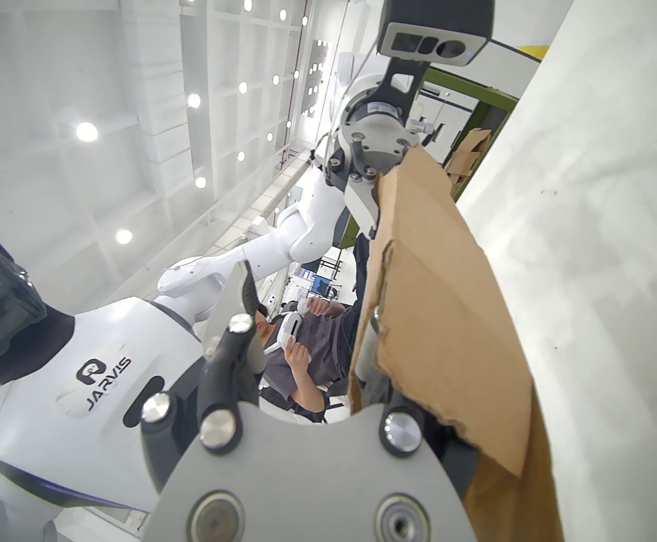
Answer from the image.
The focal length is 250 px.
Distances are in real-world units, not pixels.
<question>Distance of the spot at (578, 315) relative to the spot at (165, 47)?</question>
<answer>Around 5.57m</answer>
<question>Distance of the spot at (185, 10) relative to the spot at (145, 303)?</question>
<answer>Around 5.60m</answer>
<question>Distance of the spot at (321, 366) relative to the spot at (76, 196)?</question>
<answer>Around 4.49m</answer>
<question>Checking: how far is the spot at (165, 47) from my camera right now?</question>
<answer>Around 3.59m</answer>
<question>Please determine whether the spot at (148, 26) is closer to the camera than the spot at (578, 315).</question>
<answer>No</answer>
